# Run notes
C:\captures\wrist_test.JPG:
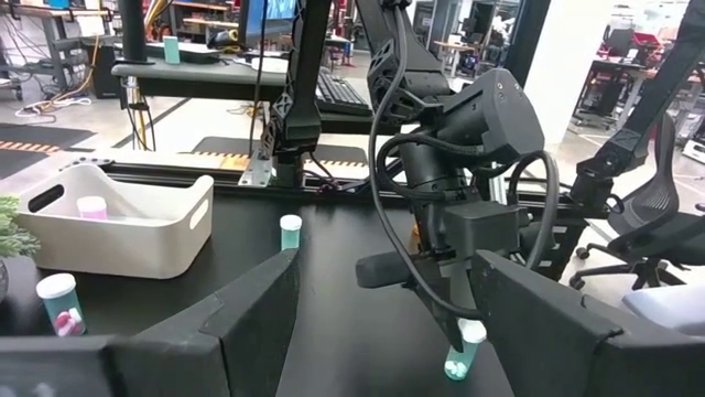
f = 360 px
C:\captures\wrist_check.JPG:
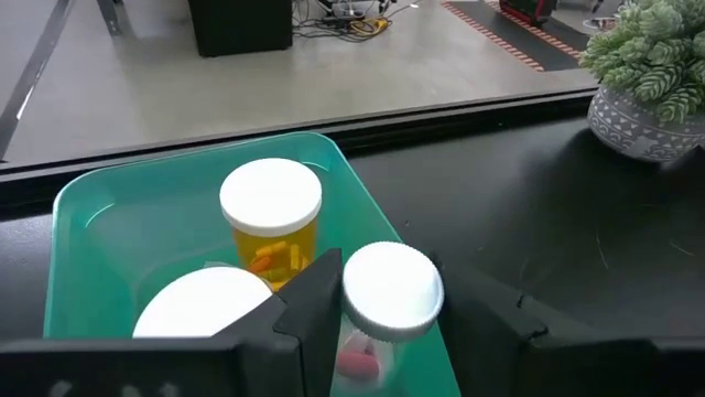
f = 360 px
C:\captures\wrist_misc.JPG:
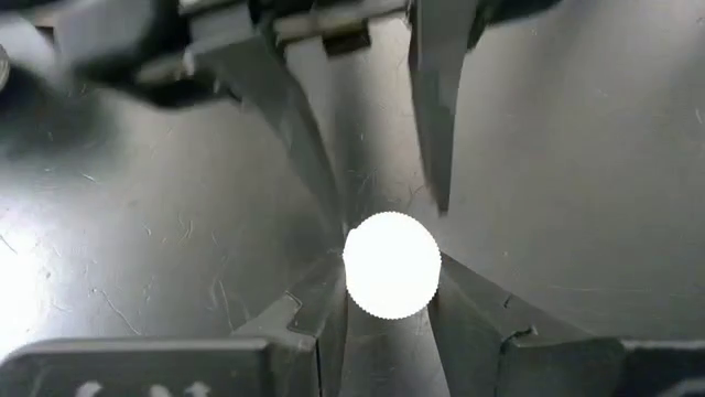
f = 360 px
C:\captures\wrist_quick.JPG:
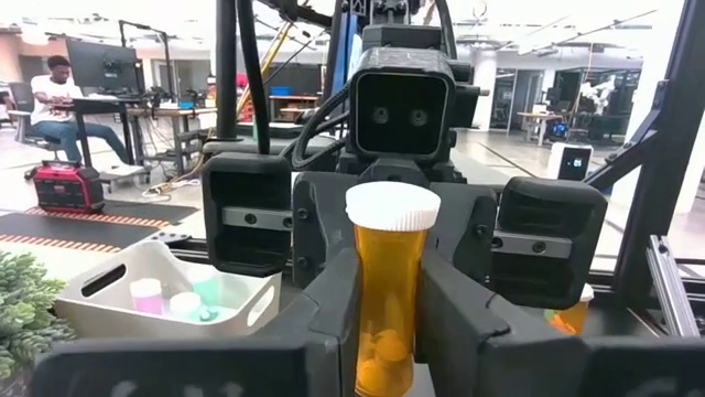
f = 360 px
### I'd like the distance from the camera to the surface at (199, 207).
124.4 in.

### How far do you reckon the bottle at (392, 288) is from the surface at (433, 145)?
4.1 in

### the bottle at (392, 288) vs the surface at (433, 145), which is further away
The surface at (433, 145) is the more distant one.

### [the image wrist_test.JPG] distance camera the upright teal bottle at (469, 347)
Depth: 12.8 in.

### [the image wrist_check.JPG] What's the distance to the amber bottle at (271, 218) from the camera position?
It's roughly 5.9 in from the lens.

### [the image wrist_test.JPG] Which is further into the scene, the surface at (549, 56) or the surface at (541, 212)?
the surface at (549, 56)

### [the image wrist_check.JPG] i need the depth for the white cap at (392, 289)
Approximately 3.5 in.

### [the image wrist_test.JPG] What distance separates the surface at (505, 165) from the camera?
11.8 in or so.

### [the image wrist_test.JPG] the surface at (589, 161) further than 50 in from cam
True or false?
False.

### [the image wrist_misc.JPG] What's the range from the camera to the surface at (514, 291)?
I'd estimate 8.9 in.

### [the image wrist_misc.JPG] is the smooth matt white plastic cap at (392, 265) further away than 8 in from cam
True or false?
False.

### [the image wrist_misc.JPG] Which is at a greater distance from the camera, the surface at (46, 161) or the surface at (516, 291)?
My answer is the surface at (46, 161).

